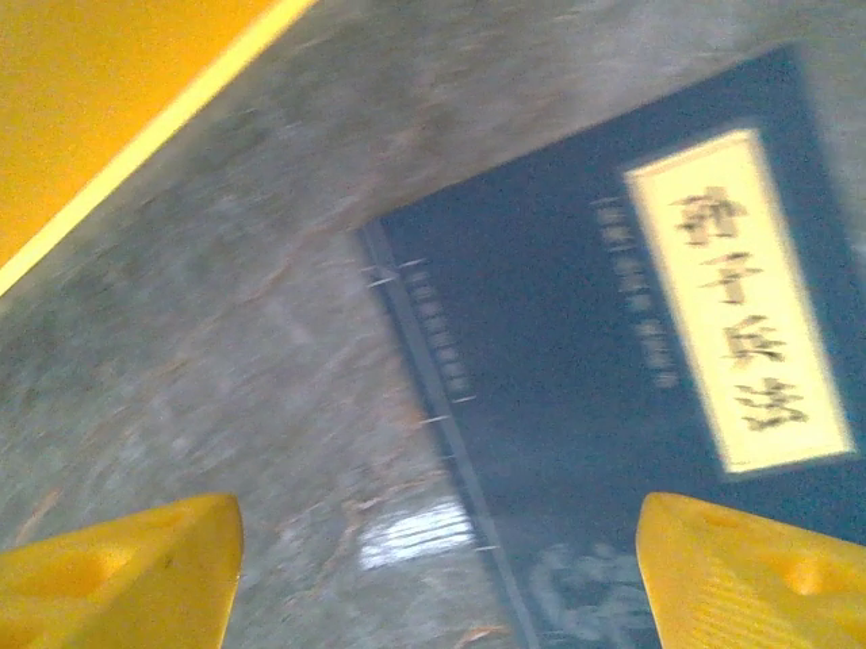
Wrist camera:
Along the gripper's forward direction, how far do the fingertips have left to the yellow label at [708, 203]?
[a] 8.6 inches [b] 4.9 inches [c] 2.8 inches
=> c
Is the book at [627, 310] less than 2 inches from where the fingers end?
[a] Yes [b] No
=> b
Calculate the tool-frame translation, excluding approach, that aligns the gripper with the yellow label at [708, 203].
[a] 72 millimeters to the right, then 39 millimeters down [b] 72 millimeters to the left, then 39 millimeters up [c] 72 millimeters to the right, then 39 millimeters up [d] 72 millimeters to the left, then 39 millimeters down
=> c
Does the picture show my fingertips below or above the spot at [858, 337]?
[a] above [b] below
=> b
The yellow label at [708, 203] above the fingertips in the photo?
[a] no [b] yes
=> b
